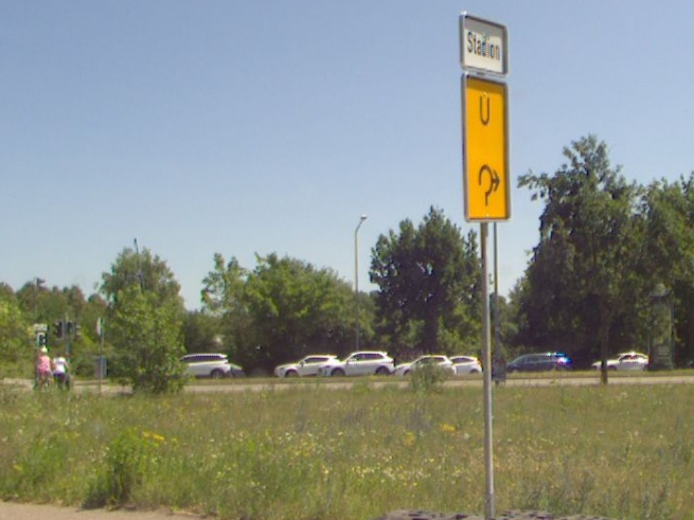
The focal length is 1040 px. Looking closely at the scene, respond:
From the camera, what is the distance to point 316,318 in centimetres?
6863

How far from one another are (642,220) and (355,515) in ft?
131

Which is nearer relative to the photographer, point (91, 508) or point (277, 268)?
point (91, 508)

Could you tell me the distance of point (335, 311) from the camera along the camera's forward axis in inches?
2693

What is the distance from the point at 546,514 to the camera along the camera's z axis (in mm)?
6784

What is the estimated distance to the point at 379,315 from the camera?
71.5 m

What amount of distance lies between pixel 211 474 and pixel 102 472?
1.53 m

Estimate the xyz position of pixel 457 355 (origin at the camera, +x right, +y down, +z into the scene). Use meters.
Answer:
(8.22, 6.75, 76.16)

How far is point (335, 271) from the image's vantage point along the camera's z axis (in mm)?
74920

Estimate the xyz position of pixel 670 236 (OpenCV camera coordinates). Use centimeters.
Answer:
(1379, -95, 4380)

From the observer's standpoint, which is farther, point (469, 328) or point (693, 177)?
point (469, 328)

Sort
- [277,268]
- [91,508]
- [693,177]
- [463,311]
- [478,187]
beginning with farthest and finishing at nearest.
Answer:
1. [463,311]
2. [693,177]
3. [277,268]
4. [91,508]
5. [478,187]

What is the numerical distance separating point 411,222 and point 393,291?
5.07m

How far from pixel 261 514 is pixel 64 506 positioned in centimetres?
222

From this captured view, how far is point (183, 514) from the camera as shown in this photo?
30.3 ft

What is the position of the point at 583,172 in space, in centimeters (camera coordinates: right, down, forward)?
(1054, -372, 4613)

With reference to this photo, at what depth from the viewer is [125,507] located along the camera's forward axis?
971 cm

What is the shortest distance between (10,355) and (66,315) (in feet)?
81.1

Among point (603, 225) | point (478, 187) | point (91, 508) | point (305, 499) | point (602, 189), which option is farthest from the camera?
point (602, 189)

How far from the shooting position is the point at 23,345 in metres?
28.6

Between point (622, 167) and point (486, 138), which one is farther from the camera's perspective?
point (622, 167)

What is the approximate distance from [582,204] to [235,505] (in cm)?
3748

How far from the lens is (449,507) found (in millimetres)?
8158
